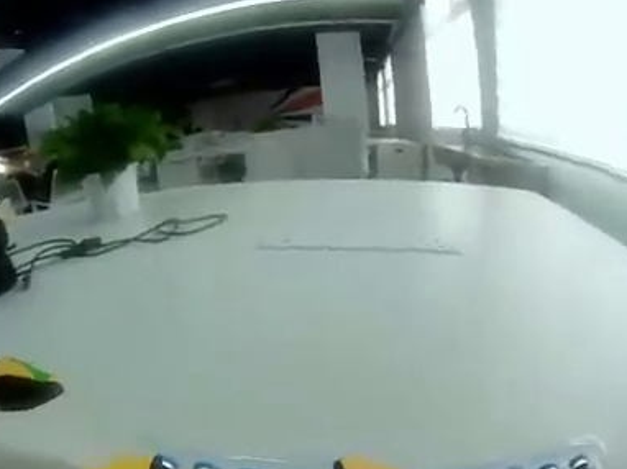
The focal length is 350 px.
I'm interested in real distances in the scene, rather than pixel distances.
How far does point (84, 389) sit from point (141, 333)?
8.4cm

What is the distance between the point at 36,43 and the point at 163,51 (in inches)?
61.26

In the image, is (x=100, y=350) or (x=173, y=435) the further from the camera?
(x=100, y=350)

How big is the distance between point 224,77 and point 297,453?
4676 millimetres

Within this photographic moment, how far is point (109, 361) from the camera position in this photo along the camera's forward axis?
239mm

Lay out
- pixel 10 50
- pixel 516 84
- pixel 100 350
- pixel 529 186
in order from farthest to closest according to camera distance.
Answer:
pixel 10 50 > pixel 516 84 > pixel 529 186 > pixel 100 350

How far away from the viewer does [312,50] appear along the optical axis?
4.12m

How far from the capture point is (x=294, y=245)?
490 mm

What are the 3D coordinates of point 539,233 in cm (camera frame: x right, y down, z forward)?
(41.2, -2.0, 53.3)

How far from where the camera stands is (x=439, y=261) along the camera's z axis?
0.42 meters

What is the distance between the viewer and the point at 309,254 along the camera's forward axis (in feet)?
1.48

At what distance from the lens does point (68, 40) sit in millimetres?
2692

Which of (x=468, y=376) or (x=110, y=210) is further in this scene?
(x=110, y=210)

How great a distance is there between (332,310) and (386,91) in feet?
14.98

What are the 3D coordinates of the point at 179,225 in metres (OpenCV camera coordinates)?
(-0.260, -0.023, 0.645)

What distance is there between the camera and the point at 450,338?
0.26 meters

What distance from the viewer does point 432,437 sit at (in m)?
0.17

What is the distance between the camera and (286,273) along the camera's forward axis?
400 millimetres

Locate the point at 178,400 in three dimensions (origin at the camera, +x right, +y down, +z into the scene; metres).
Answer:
(-0.090, 0.112, 0.200)

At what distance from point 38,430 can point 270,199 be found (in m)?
0.71

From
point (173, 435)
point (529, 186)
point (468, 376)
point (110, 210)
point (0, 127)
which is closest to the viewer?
point (173, 435)

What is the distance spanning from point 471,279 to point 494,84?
8.026ft

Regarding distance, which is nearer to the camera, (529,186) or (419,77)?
(529,186)
